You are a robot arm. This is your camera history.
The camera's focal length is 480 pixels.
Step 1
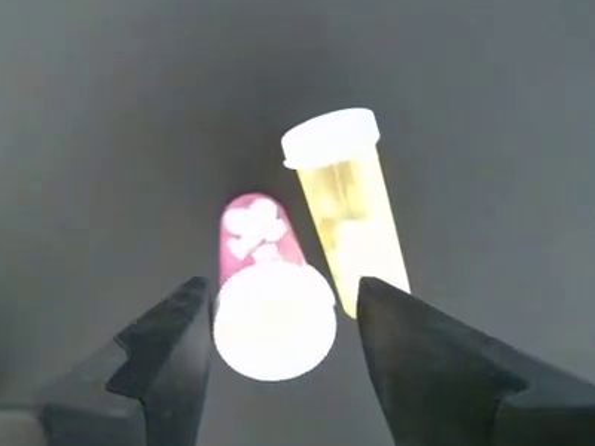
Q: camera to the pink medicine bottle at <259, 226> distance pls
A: 12.4 centimeters.
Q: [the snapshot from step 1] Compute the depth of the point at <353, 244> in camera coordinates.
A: 14.9 centimeters.
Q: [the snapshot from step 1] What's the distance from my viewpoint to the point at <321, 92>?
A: 14.5 centimeters.
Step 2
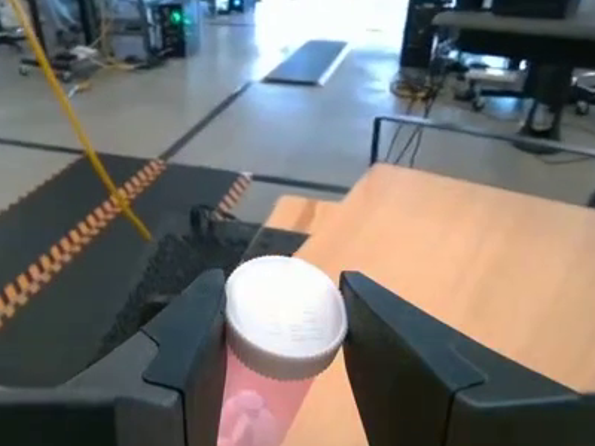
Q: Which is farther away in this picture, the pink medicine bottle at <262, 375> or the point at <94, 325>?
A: The point at <94, 325>.
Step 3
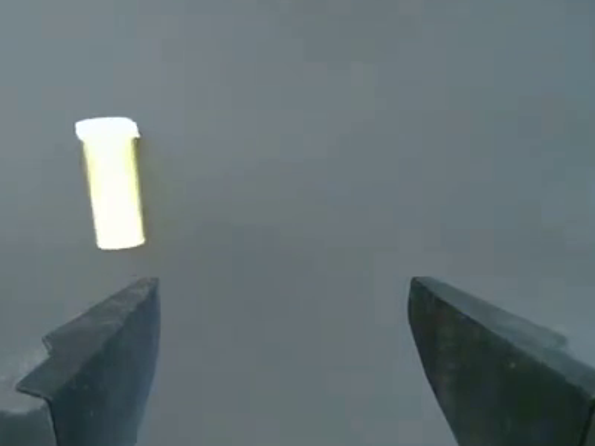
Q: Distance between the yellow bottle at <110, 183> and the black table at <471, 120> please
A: 19.8 centimeters.
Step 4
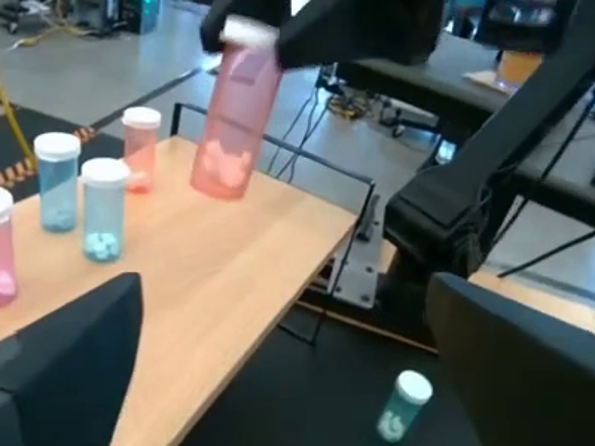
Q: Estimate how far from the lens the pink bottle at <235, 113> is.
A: 17.8 centimeters.
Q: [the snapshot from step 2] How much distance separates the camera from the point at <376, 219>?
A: 28.5 centimeters.
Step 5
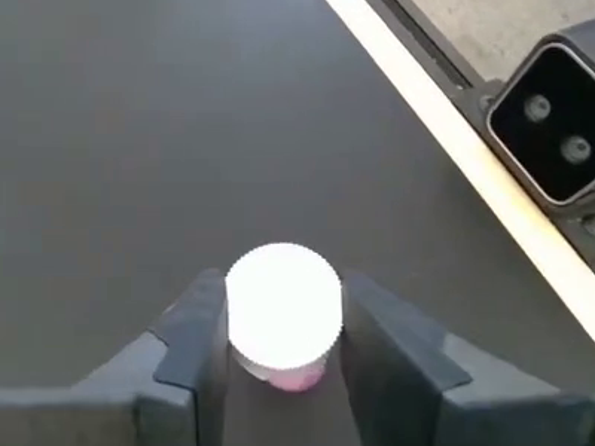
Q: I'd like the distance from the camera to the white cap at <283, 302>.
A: 10.3 centimeters.
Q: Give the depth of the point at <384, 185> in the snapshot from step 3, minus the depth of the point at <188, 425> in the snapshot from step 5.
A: 21.3 centimeters.
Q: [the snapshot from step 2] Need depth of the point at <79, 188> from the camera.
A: 225.2 centimeters.
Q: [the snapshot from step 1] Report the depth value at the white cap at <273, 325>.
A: 9.7 centimeters.
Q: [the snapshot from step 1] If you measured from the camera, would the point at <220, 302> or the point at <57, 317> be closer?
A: The point at <220, 302>.
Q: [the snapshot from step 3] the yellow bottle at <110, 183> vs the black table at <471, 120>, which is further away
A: The black table.
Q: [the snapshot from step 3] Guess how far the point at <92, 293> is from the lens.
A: 24.4 centimeters.
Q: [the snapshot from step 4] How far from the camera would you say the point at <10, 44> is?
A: 329.6 centimeters.
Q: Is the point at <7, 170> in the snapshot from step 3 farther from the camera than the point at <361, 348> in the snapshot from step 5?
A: Yep.
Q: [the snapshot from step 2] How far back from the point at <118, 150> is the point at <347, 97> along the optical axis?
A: 76.9 centimeters.
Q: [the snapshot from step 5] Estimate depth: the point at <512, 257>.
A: 18.0 centimeters.
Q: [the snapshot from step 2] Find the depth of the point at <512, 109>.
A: 329.5 centimeters.
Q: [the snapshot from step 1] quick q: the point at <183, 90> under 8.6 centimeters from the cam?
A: Nope.
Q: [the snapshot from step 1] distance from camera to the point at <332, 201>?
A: 14.3 centimeters.
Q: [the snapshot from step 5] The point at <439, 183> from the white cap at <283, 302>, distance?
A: 10.9 centimeters.
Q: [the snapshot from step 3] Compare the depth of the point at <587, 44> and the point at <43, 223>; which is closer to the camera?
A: The point at <43, 223>.
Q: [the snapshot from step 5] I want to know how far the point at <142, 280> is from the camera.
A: 16.4 centimeters.
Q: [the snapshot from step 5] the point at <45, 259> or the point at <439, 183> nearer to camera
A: The point at <45, 259>.
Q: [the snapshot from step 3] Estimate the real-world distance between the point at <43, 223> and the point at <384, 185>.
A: 18.4 centimeters.
